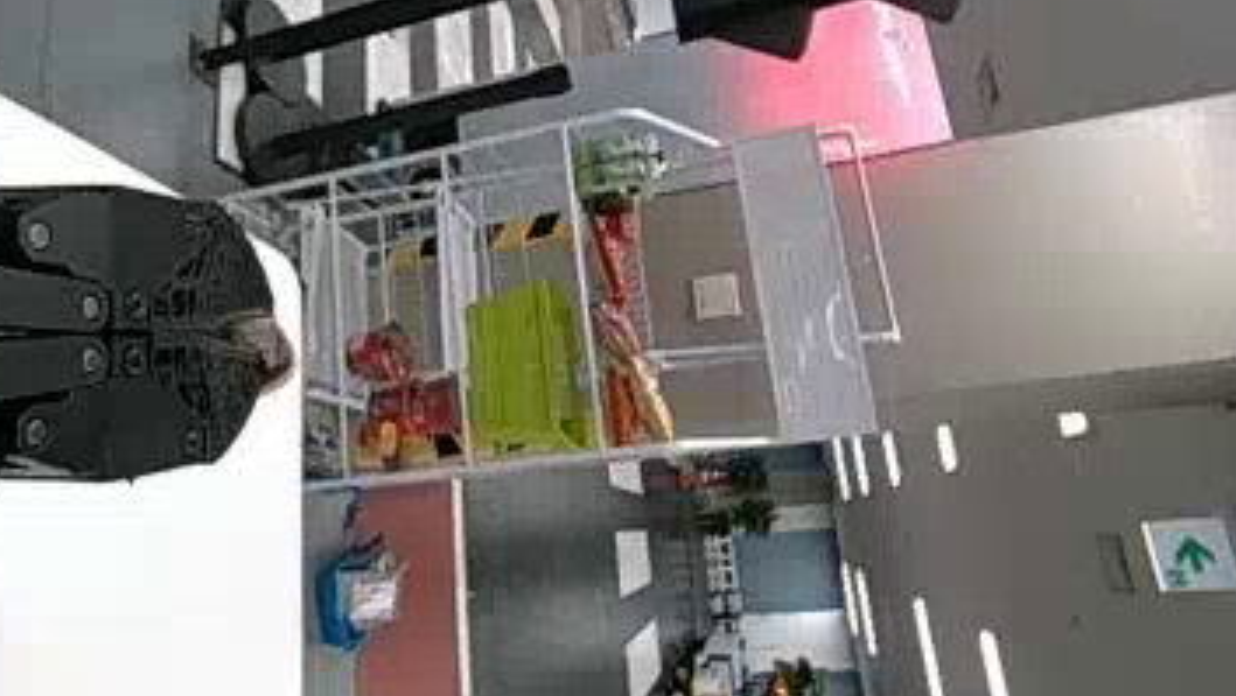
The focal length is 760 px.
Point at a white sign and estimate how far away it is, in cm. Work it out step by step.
Location: (1195, 561)
Opposite edges: (1191, 518), (1196, 588)
Size in the image = √((1196 − 1191)² + (588 − 518)²) = 70 px
Real size ≈ 21.9 cm
Distance from the camera = focal length × real size ÷ size in the image = 760 × 21.9 ÷ 70 = 237.8 cm
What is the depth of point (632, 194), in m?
1.689
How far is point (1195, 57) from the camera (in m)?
2.353
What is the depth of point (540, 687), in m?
3.921
